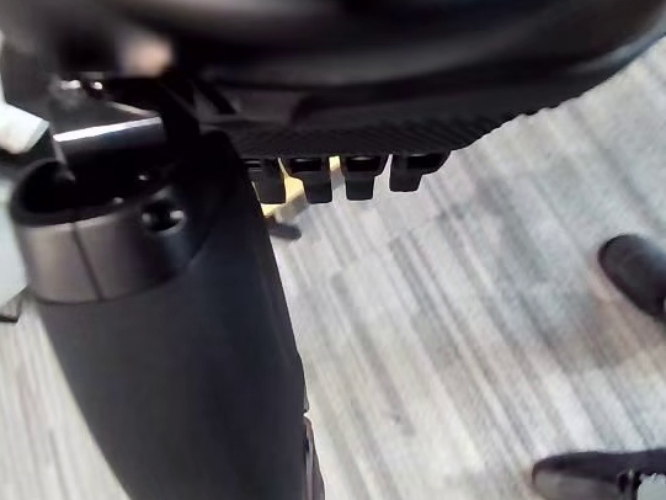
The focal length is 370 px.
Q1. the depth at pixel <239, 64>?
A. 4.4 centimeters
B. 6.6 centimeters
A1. A

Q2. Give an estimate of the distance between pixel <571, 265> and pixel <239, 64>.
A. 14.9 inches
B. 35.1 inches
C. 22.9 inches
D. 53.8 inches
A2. C

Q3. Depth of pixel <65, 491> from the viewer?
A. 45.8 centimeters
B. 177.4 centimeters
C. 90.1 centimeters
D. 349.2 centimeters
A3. C

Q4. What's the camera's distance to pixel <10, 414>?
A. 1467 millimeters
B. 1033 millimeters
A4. B

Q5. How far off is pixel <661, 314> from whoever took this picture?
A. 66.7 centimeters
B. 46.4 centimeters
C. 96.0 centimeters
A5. B

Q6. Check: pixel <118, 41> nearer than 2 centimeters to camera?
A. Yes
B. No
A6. B

